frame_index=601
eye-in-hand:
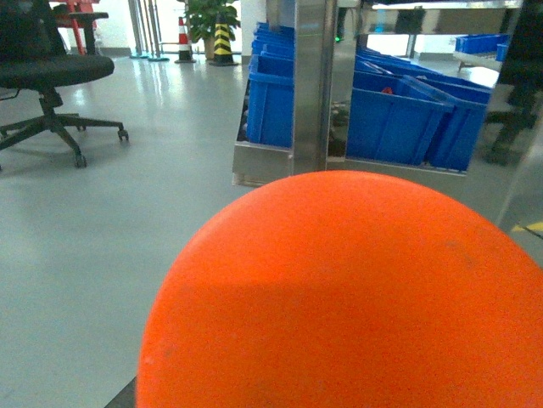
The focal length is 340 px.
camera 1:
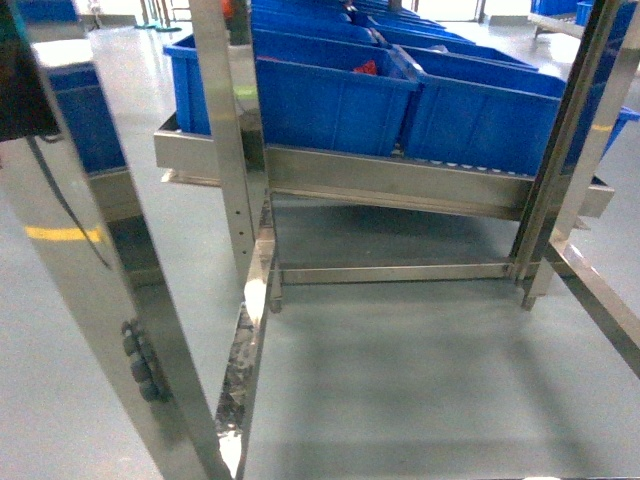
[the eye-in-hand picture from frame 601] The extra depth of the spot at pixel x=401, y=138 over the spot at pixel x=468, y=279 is seventy-seven centimetres.
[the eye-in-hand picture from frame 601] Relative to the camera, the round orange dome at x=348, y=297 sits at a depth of six centimetres.
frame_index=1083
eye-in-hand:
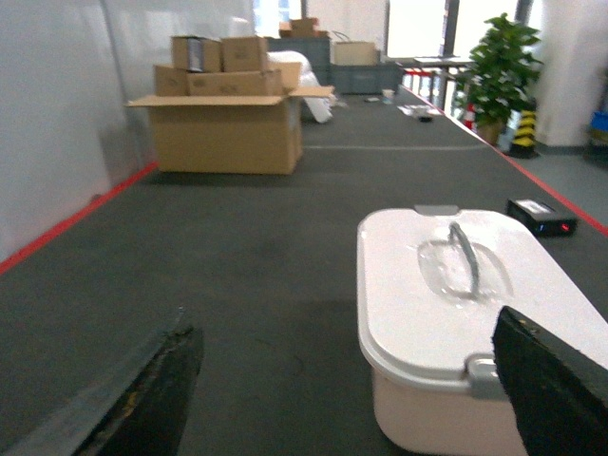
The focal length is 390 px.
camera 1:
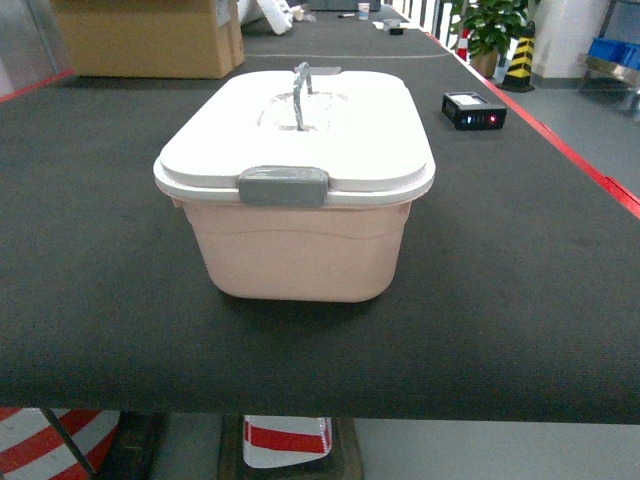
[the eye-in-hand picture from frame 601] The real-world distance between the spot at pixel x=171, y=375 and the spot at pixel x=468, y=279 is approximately six centimetres.
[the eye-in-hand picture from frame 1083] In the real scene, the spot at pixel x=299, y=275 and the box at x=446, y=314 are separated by thirty-eight centimetres, point to point.
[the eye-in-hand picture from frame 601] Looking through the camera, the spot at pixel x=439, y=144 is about eighty-six centimetres away.
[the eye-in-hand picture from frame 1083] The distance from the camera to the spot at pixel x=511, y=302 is thirty-nine centimetres.
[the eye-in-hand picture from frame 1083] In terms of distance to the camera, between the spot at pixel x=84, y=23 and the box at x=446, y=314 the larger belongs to the spot at pixel x=84, y=23.
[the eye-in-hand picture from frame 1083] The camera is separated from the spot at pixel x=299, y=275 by seventy-two centimetres.
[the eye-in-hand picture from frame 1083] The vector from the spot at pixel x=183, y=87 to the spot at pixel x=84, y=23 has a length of thirty centimetres.
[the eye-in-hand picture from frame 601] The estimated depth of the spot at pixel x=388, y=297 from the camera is six centimetres.
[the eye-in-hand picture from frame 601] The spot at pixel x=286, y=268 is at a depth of seven centimetres.
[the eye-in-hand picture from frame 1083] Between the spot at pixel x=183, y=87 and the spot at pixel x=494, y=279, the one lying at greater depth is the spot at pixel x=183, y=87.
